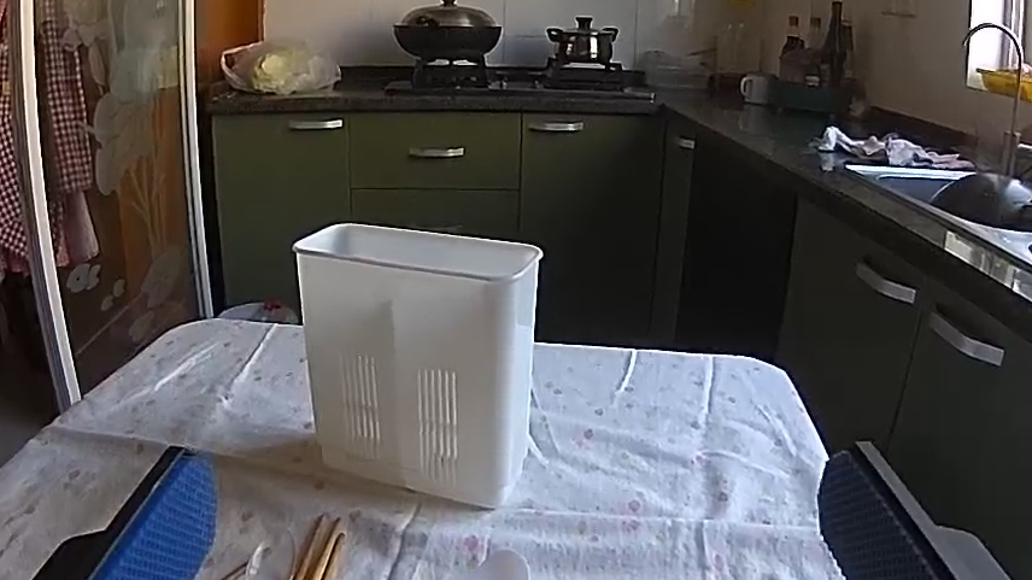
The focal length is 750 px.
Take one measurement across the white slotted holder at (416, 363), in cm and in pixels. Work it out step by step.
True span ≈ 16.6 cm
Edges: (404, 489), (419, 230)
Span in pixels = √((419 - 404)² + (489 - 230)²) = 259 px
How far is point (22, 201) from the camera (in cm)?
109.2
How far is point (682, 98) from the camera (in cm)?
208.6
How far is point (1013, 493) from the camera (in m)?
0.574
